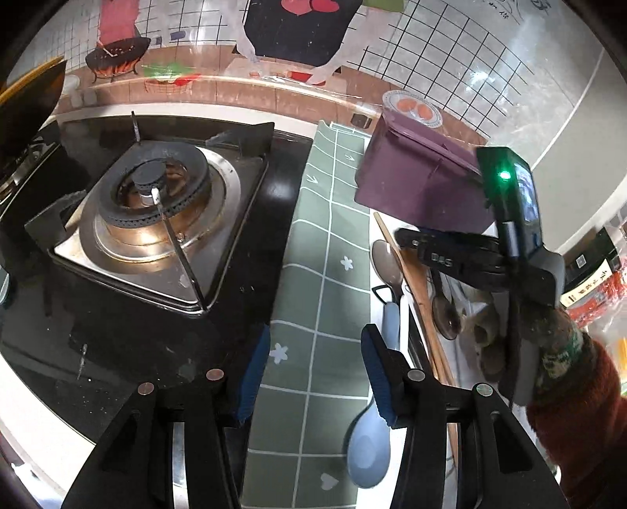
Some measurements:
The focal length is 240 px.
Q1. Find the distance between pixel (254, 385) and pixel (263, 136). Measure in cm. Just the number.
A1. 24.0

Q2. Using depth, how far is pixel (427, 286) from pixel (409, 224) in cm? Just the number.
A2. 8.7

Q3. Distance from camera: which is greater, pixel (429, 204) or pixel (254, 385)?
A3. pixel (429, 204)

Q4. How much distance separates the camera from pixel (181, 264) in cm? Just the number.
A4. 17.1

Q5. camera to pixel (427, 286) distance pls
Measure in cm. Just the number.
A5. 23.6

